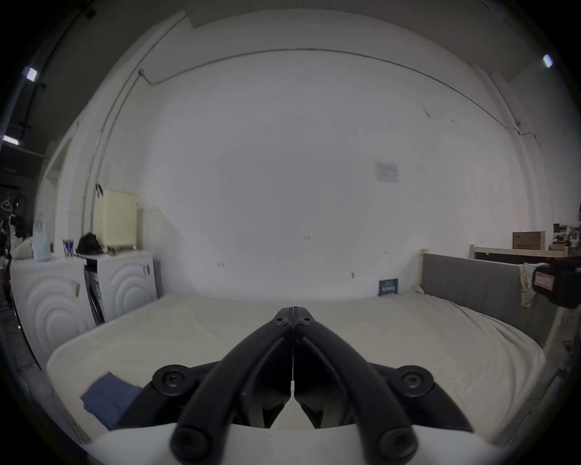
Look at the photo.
camera depth of the spot at 296,127: 1.22 m
camera depth of the spot at 237,256: 1.21 m
camera depth of the spot at 232,89: 1.25 m
camera depth of the spot at 428,211: 1.17 m
camera depth of the spot at 322,240: 1.20 m
